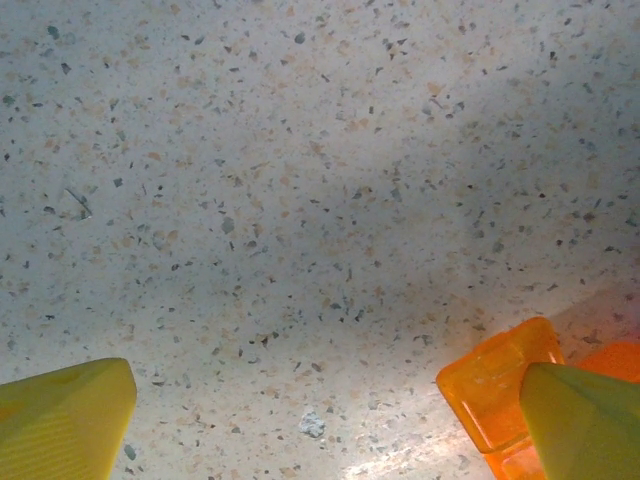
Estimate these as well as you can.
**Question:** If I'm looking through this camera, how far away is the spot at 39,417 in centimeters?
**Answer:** 6.5 cm

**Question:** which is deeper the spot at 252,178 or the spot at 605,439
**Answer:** the spot at 252,178

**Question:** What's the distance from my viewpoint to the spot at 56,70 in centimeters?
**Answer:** 12.6 cm

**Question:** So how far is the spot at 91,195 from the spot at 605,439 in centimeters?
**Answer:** 14.7 cm

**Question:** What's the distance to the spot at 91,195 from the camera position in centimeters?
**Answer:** 12.8 cm

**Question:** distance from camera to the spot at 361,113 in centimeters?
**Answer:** 12.1 cm

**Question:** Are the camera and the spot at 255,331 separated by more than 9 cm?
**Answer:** yep

